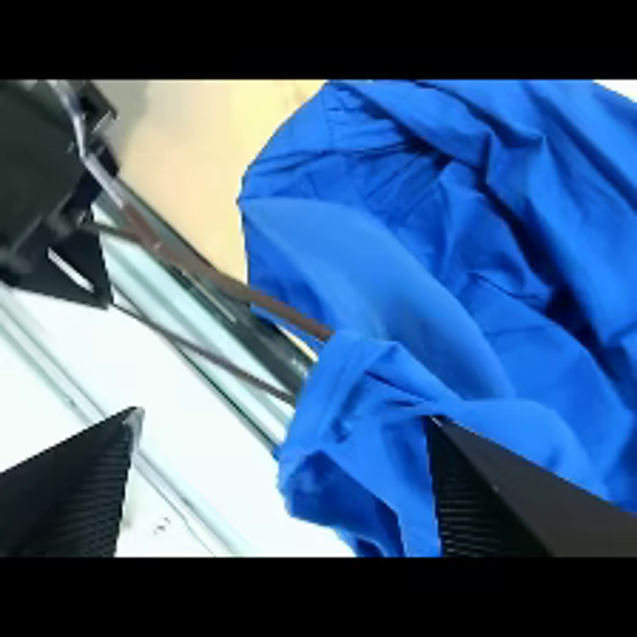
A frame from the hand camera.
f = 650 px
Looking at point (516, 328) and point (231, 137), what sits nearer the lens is point (516, 328).
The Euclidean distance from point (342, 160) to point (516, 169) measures 13 cm.
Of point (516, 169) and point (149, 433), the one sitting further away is point (149, 433).
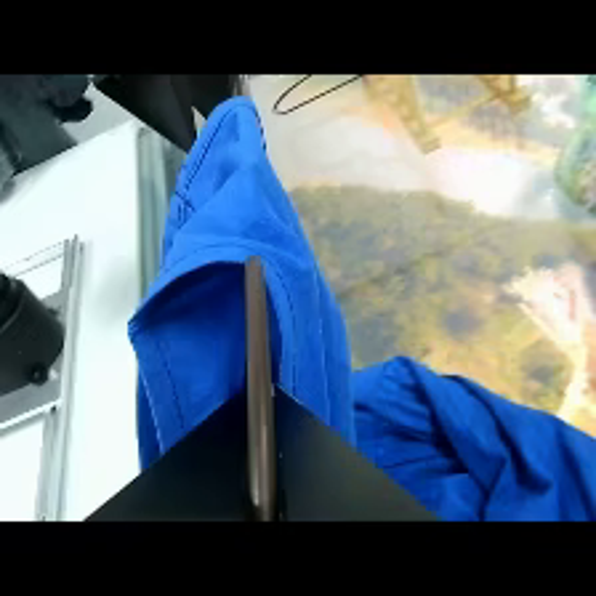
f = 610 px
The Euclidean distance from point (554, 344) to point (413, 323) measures 11 cm.
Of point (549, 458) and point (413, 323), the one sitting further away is point (413, 323).
